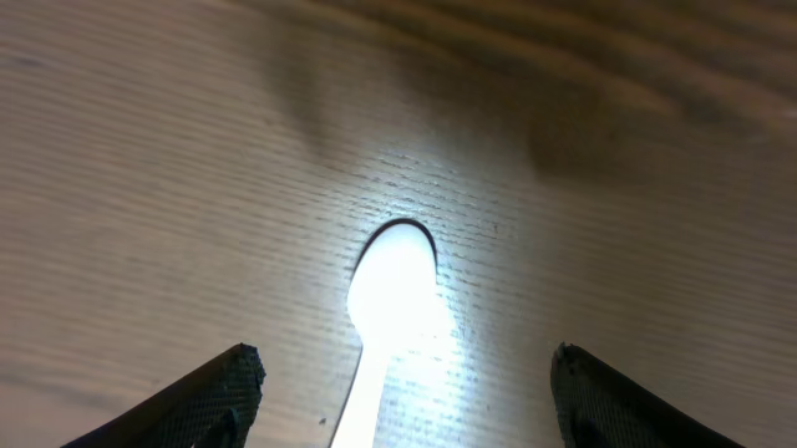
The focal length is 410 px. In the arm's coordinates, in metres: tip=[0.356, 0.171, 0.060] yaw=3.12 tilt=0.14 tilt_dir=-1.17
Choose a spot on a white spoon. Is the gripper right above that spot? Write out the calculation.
White spoon: at (394, 280)
Going straight down, the gripper lands at: (409, 256)
Offset right in the image ≈ -0.006 m
Offset up in the image ≈ -0.011 m
Image right, in the arm's axes = (cos(yaw), sin(yaw)) = (cos(3.12), sin(3.12)) = (-1.000, 0.022)
Image up, in the arm's axes = (-sin(yaw), cos(yaw)) = (-0.022, -1.000)
Move = offset right × image right + offset up × image up = -0.006 × (-1.000, 0.022) + (-0.011) × (-0.022, -1.000) = (0.006, 0.011) m
Target = tip + move = (0.356, 0.171) + (0.006, 0.011) = (0.362, 0.182) m
Distance to move = √(0.006² + 0.011²) = 0.013 m
Lined up (within 0.02 m)? 0.013 < 0.02, so yes
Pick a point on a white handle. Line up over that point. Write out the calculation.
White handle: at (361, 421)
Going straight down, the gripper lands at: (409, 256)
Offset right in the image ≈ -0.022 m
Offset up in the image ≈ -0.089 m
Image right, in the arm's axes = (cos(yaw), sin(yaw)) = (cos(3.12), sin(3.12)) = (-1.000, 0.022)
Image up, in the arm's axes = (-sin(yaw), cos(yaw)) = (-0.022, -1.000)
Move = offset right × image right + offset up × image up = -0.022 × (-1.000, 0.022) + (-0.089) × (-0.022, -1.000) = (0.024, 0.089) m
Target = tip + move = (0.356, 0.171) + (0.024, 0.089) = (0.380, 0.260) m
Distance to move = √(0.024² + 0.089²) = 0.092 m
Already lined up (within 0.02 m)? 0.092 ≥ 0.02, so no
